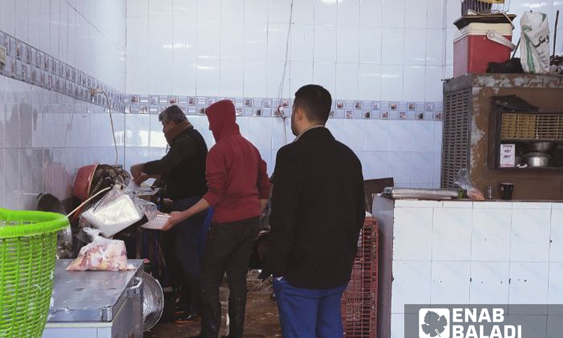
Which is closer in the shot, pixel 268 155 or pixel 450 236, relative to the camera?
pixel 450 236

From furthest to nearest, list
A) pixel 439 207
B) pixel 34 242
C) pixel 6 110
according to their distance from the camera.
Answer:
pixel 439 207
pixel 6 110
pixel 34 242

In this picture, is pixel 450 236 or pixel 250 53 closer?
pixel 450 236

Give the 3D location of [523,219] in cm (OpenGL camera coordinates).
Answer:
(159, -33, -439)

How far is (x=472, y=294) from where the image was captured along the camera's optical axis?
14.4 feet

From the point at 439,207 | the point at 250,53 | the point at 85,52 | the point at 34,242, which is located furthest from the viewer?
the point at 250,53

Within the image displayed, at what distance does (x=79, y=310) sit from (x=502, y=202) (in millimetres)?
3072

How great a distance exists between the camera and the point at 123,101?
7162 millimetres

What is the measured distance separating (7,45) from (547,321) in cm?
375

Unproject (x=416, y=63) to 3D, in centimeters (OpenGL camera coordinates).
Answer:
(154, 121, -762)

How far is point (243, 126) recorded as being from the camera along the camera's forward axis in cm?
739

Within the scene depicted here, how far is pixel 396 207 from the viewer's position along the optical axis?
4.29m

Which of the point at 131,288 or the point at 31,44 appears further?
the point at 31,44

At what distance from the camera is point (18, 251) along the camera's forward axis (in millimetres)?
1166

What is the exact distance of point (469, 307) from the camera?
439 cm

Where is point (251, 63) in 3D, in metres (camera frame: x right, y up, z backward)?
(-0.34, 1.18, -7.38)

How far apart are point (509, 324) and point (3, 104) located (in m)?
3.42

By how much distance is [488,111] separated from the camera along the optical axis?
180 inches

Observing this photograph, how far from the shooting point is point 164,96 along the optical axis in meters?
7.28

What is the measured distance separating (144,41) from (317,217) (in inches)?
192

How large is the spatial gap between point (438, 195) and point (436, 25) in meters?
3.79

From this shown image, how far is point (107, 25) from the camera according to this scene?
6.08 meters

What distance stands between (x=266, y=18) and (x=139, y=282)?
5068 mm
